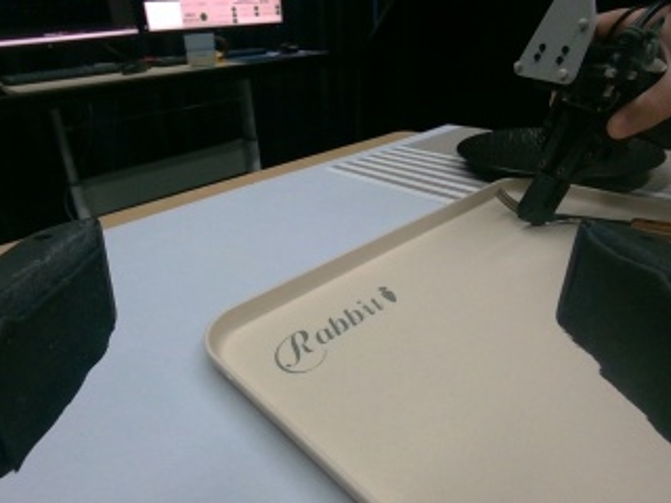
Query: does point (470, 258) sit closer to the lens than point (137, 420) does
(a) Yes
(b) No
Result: (b) No
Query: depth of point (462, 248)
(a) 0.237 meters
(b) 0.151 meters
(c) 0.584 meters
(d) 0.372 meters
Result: (d) 0.372 meters
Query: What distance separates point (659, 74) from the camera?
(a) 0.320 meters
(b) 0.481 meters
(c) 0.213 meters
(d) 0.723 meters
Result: (a) 0.320 meters
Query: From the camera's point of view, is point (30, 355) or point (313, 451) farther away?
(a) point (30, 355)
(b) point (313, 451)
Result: (b) point (313, 451)
